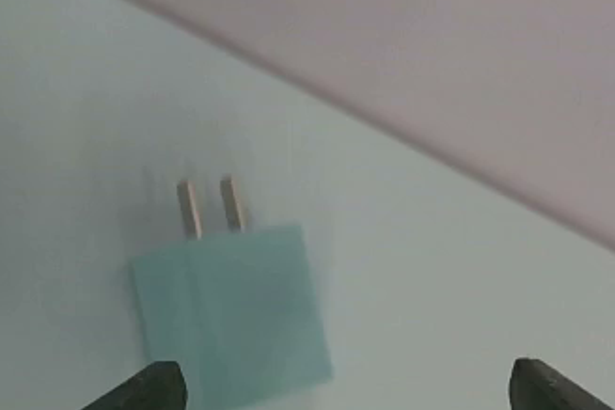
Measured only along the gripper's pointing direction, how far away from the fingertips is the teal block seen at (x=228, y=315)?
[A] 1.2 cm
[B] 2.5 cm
[B] 2.5 cm

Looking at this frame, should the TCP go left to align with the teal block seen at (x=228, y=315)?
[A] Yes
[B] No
[A] Yes

